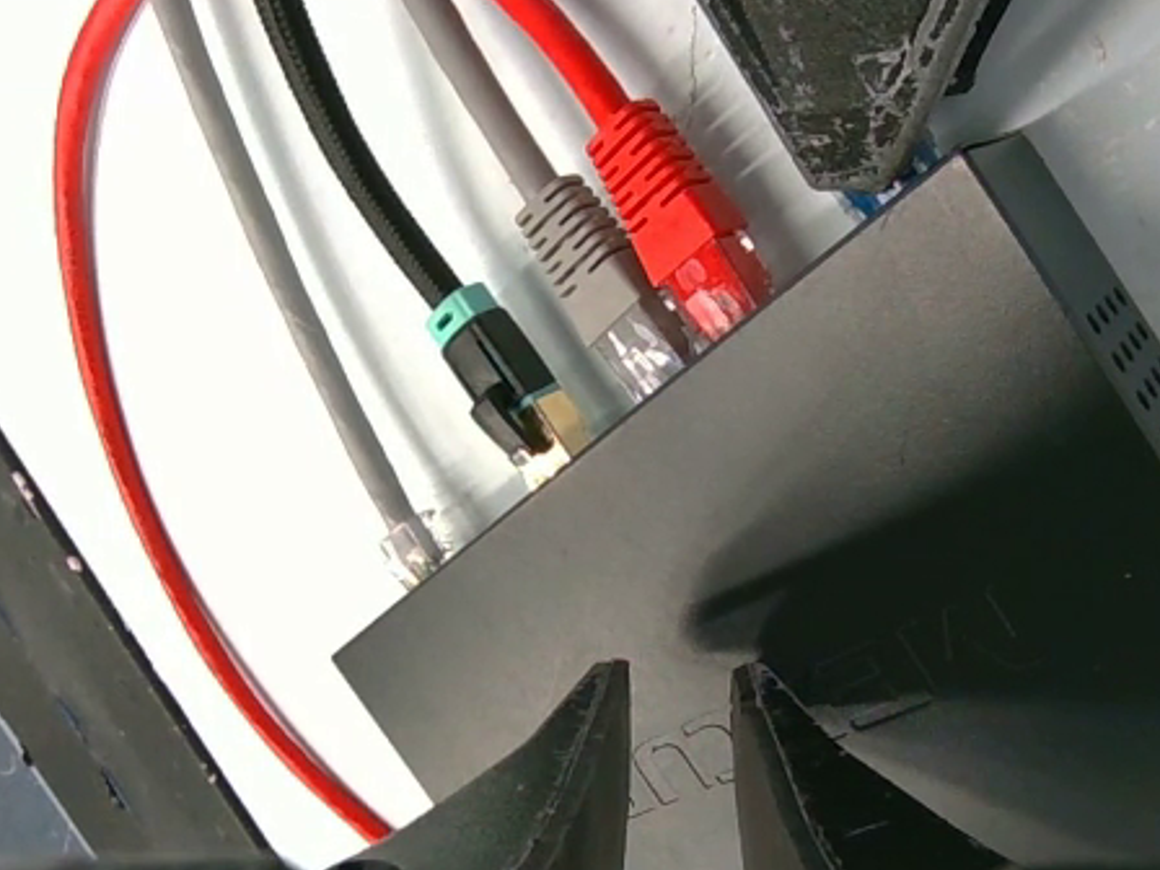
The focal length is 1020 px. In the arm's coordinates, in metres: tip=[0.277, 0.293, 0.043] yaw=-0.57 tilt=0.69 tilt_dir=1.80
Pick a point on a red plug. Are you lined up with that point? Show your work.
Red plug: at (687, 229)
Spot straight below the gripper: (708, 659)
Error right in the picture ≈ -0.007 m
Error up in the picture ≈ 0.062 m
Picture right, in the arm's axes = (cos(yaw), sin(yaw)) = (cos(-0.57), sin(-0.57)) = (0.842, -0.540)
Picture up, in the arm's axes = (-sin(yaw), cos(yaw)) = (0.540, 0.842)
Move = error right · picture right + error up · picture up = -0.007 · (0.842, -0.540) + 0.062 · (0.540, 0.842) = (0.028, 0.056) m
Target = tip + move = (0.277, 0.293) + (0.028, 0.056) = (0.305, 0.349) m
Length of the move = √(0.028² + 0.056²) = 0.063 m
Lined up (within 0.02 m)? 0.063 ≥ 0.02, so no
